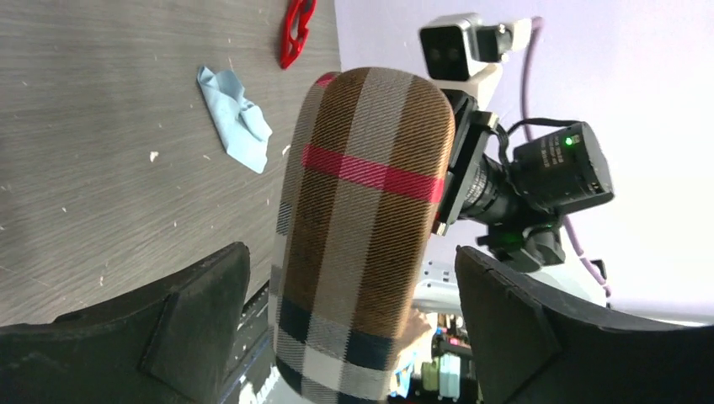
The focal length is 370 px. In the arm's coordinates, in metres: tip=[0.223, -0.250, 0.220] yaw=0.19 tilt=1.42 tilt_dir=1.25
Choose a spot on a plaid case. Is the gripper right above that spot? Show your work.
Plaid case: at (363, 185)
Going straight down, the gripper lands at: (16, 252)
Error right in the picture: about -0.024 m (as if seen from straight overhead; perspective puts the point's pixel right of the landing spot)
Error up in the picture: about 0.020 m
Picture right, in the arm's axes = (cos(yaw), sin(yaw)) = (cos(0.19), sin(0.19)) = (0.982, 0.189)
Picture up, in the arm's axes = (-sin(yaw), cos(yaw)) = (-0.189, 0.982)
Move = error right * picture right + error up * picture up = -0.024 * (0.982, 0.189) + 0.020 * (-0.189, 0.982) = (-0.027, 0.015) m
New position = tip + move = (0.223, -0.250) + (-0.027, 0.015) = (0.196, -0.235) m
Distance to move = sqrt((-0.027)^2 + 0.015^2) = 0.031 m
Lined up (within 0.02 m)? 0.031 >= 0.02, so no
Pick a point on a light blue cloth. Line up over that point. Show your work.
Light blue cloth: at (237, 114)
Going straight down, the gripper lands at: (16, 252)
Error right in the picture: about 0.172 m
Error up in the picture: about 0.152 m
Picture right, in the arm's axes = (cos(yaw), sin(yaw)) = (cos(0.19), sin(0.19)) = (0.982, 0.189)
Picture up, in the arm's axes = (-sin(yaw), cos(yaw)) = (-0.189, 0.982)
Move = error right * picture right + error up * picture up = 0.172 * (0.982, 0.189) + 0.152 * (-0.189, 0.982) = (0.140, 0.182) m
New position = tip + move = (0.223, -0.250) + (0.140, 0.182) = (0.363, -0.068) m
Distance to move = sqrt(0.140^2 + 0.182^2) = 0.230 m
Already lined up (within 0.02 m)? 0.230 >= 0.02, so no
